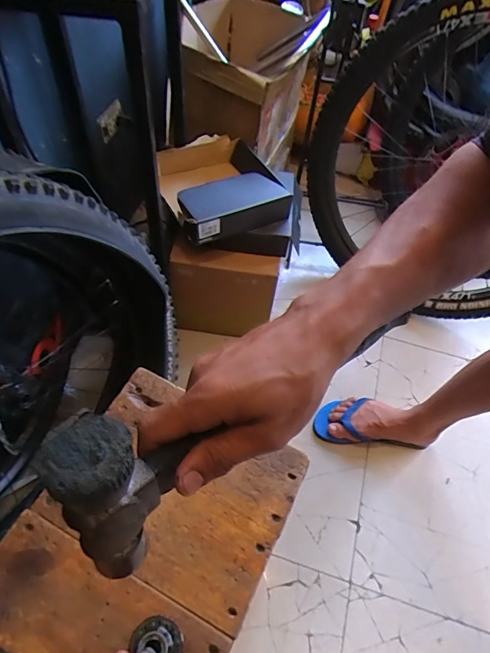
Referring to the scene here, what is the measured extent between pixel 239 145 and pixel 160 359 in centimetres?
55.3

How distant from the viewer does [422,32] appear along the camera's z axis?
35.55 inches

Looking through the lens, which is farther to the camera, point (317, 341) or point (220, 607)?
point (220, 607)

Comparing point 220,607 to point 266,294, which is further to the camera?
point 266,294

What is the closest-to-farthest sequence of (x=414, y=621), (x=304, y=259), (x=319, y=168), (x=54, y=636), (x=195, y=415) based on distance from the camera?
1. (x=195, y=415)
2. (x=54, y=636)
3. (x=414, y=621)
4. (x=319, y=168)
5. (x=304, y=259)

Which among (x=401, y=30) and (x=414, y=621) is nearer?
(x=414, y=621)

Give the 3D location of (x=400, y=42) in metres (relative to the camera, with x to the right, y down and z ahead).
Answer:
(0.348, -0.635, 0.931)

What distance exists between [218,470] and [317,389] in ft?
0.257

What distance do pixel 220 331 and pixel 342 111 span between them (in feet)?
2.083

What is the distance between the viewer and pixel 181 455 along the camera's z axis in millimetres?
262

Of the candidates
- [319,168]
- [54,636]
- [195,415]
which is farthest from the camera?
[319,168]

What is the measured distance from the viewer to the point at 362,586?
786mm

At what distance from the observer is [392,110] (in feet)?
4.368

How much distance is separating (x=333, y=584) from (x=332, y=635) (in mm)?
79

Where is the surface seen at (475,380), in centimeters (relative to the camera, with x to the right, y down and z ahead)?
(39.7, 9.4, 71.7)

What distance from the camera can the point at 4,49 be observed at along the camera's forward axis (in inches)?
27.21

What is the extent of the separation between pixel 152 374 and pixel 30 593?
0.261 meters

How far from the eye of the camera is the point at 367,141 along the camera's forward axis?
4.701ft

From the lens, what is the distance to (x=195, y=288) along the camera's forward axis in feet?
3.097

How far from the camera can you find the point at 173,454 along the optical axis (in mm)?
262

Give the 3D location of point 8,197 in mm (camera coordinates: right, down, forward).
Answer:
(-262, -142, 461)

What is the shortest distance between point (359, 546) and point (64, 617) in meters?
0.608

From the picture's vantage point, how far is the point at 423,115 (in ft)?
4.332
